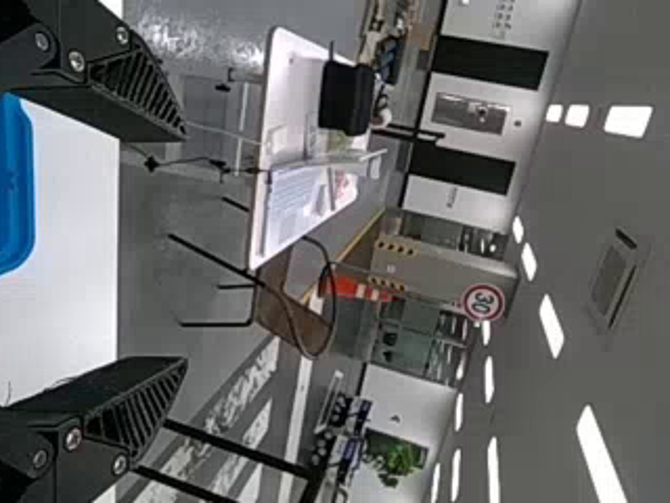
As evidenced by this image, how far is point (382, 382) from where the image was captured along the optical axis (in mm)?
10330

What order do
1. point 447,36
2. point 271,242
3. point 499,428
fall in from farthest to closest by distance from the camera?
1. point 447,36
2. point 499,428
3. point 271,242

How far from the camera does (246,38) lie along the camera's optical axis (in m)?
2.337

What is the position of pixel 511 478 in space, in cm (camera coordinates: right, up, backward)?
(210.2, -270.3, -530.4)

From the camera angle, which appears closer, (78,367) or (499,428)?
(78,367)

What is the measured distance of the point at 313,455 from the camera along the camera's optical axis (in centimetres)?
813.6

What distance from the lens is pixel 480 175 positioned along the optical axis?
9.165 metres

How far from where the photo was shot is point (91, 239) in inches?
21.50

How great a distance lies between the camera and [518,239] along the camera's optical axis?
339.92 inches

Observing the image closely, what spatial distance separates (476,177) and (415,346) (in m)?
4.219

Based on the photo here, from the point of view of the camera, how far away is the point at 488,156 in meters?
8.947

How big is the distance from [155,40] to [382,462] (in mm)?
9446

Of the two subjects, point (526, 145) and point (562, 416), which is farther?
point (526, 145)

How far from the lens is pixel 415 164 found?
943.0 centimetres

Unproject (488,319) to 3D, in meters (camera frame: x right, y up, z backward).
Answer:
(1.700, -0.752, -4.959)

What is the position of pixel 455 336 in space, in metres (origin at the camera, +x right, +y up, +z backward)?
(2.880, -2.029, -10.764)

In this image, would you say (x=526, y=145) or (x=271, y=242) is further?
(x=526, y=145)

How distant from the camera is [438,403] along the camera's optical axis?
395.91 inches

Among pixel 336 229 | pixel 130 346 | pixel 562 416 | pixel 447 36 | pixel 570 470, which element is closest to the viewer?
pixel 130 346

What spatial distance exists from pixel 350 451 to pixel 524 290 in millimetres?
4327

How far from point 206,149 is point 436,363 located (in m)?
9.431

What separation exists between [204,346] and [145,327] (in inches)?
26.69

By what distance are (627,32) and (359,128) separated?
560.5cm
